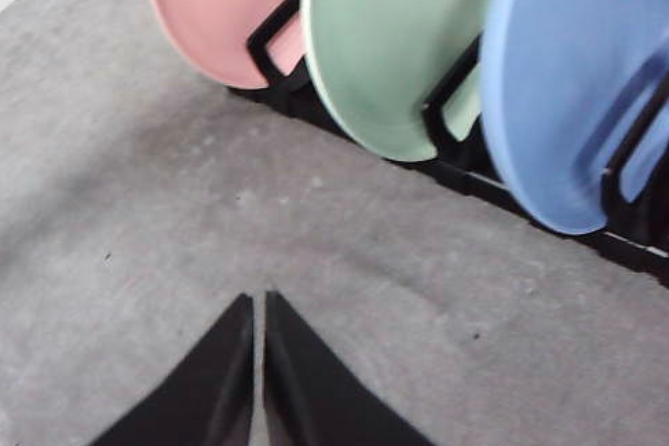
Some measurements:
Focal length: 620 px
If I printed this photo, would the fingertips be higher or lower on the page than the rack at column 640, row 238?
The fingertips are lower in the photo.
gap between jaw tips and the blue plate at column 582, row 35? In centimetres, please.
My estimate: 33.1 centimetres.
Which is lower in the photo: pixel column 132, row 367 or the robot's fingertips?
In the photo, pixel column 132, row 367 appears lower than the robot's fingertips.
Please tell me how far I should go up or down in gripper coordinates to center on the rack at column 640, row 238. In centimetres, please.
You'd move 9.8 centimetres down.
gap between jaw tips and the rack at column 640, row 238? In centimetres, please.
My estimate: 32.4 centimetres.
